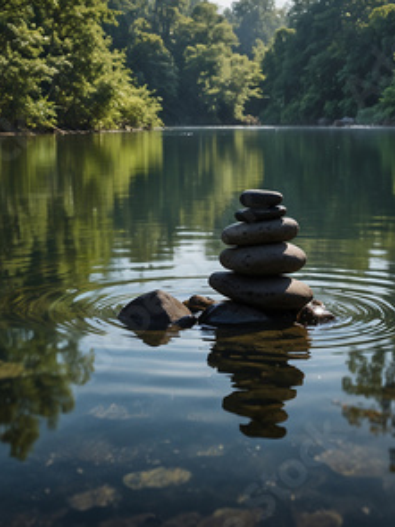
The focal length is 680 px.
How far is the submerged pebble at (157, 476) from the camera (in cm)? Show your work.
Edges: (124, 484), (190, 472)
Physical size ≈ 25.6 cm
Size in pixels = √((190 - 124)² + (484 - 472)²) = 67 px
Distance = focal length × physical size / size in pixels = 680 × 25.6 / 67 = 259.8 cm
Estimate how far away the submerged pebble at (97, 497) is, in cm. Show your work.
Edges: (70, 506), (117, 491)
Physical size ≈ 17.6 cm
Size in pixels = √((117 - 70)² + (506 - 491)²) = 49 px
Distance = focal length × physical size / size in pixels = 680 × 17.6 / 49 = 244.2 cm
